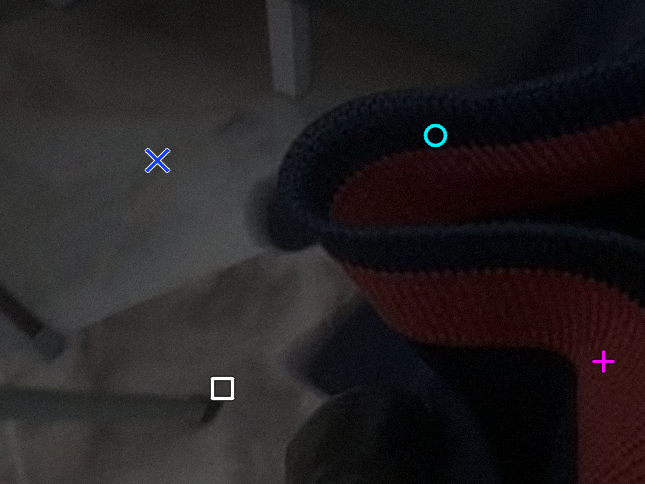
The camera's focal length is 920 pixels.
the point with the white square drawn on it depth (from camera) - 93.2 centimeters.
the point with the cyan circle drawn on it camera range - 7.3 centimeters.
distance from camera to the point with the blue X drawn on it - 117.4 centimeters.
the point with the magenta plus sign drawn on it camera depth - 6.4 centimeters.
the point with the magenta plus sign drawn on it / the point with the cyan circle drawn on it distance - 2.3 centimeters.
